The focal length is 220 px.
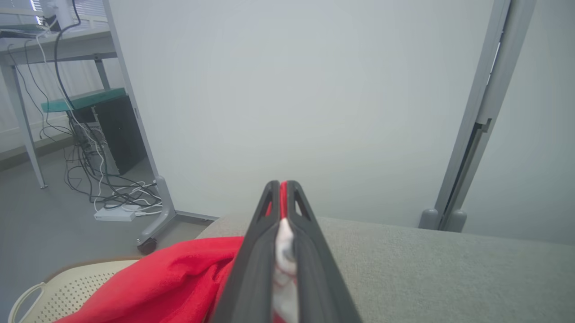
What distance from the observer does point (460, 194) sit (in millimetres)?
594

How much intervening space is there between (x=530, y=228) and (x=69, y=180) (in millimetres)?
2306

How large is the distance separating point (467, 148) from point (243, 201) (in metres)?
0.691

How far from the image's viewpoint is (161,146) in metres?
0.807

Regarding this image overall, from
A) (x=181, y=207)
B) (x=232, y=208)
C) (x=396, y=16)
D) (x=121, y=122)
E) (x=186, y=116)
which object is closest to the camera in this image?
(x=396, y=16)

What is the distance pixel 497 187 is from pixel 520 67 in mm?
293

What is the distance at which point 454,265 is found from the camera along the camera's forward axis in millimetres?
300

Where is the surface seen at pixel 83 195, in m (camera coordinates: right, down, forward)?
(-1.212, 0.139, 1.262)

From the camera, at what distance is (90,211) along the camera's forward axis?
1119 mm

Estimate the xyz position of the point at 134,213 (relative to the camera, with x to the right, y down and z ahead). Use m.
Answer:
(-0.751, 0.203, 1.060)

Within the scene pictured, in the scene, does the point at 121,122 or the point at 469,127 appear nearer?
the point at 469,127

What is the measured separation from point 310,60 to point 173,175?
661 millimetres

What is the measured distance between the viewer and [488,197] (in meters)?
0.574

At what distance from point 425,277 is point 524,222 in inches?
21.63

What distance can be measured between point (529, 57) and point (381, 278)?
0.552 metres

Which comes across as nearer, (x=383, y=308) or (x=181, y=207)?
(x=383, y=308)

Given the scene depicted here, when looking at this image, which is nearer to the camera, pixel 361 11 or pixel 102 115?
pixel 361 11

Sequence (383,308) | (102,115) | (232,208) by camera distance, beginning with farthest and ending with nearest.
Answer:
(102,115) → (232,208) → (383,308)

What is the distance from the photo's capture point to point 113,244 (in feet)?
2.948

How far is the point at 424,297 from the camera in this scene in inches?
10.09

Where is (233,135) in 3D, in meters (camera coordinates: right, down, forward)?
(-0.171, -0.116, 0.698)

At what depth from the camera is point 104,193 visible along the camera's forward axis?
124.7cm

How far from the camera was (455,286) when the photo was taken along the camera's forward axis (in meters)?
0.266
